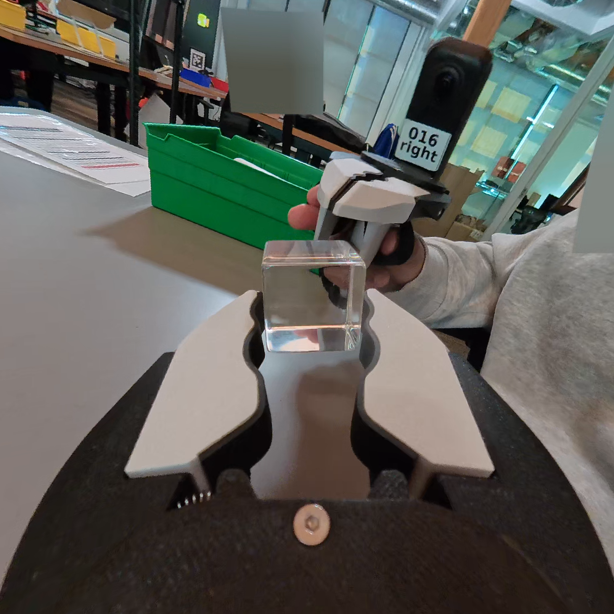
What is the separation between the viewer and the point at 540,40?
4.049 m

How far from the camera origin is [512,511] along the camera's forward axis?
5.3 cm

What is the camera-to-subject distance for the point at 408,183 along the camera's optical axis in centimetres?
21.6

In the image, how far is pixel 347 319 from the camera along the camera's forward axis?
0.119m

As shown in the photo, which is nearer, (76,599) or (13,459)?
(76,599)

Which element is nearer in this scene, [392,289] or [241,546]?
[241,546]

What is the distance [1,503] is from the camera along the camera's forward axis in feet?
0.449

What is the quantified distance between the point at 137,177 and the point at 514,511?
0.615 metres

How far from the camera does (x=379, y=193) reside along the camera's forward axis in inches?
6.45

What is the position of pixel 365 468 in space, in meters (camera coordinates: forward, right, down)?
(0.205, 0.040, 0.110)

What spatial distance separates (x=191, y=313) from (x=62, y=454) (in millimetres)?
143

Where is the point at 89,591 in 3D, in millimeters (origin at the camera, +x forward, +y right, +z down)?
(43, -30, 40)

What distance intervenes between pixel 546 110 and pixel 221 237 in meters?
6.613

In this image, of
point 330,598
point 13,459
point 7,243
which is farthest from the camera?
point 7,243

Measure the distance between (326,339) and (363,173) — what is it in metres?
0.118

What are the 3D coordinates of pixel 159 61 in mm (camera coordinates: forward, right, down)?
(3189, -1456, -2445)

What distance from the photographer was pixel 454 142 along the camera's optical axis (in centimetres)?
23.4

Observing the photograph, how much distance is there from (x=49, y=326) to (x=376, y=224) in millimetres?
234

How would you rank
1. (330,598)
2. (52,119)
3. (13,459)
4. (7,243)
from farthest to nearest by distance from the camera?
(52,119) → (7,243) → (13,459) → (330,598)

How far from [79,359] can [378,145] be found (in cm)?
208.2

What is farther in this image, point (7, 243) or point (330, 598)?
point (7, 243)

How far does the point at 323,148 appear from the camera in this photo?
5.284 ft

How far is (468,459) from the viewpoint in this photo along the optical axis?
61mm
